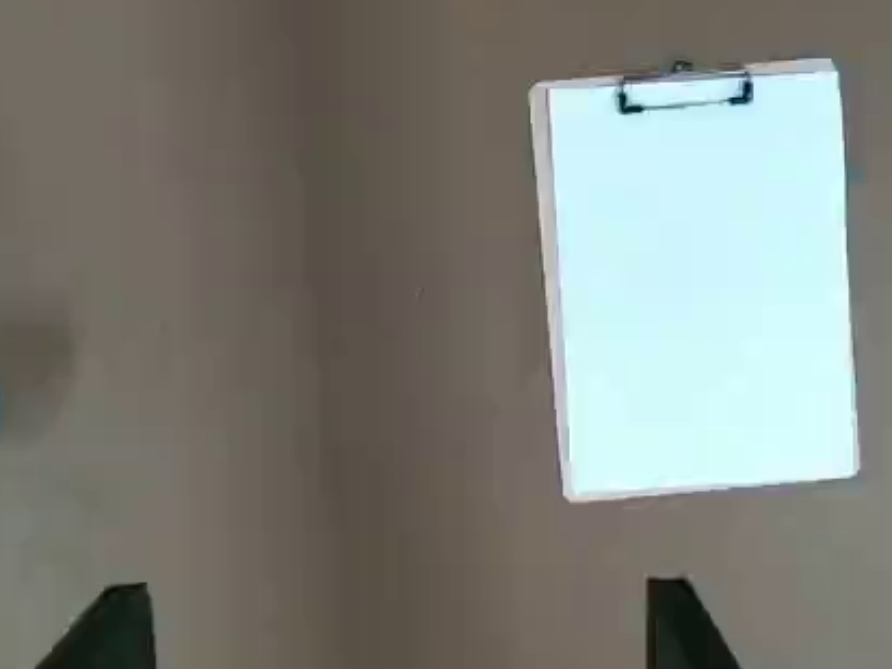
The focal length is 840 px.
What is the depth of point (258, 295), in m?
0.618
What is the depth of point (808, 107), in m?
0.610
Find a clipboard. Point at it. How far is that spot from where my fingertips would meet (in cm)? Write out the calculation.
Where the fingertips would meet: pixel (407, 585), depth: about 15.6 cm
Clipboard: pixel (689, 180), depth: about 61.3 cm
Ahead = object depth - fingertip depth = 61.3 - 15.6 = 45.7 cm
Right of the fingertips: about 18.1 cm
Down from the fingertips: about -13.6 cm
Total distance = sqrt(ahead^2 + right^2 + down^2) = sqrt(45.7^2 + 18.1^2 + (-13.6)^2) = 51.0 cm
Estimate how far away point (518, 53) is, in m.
0.608
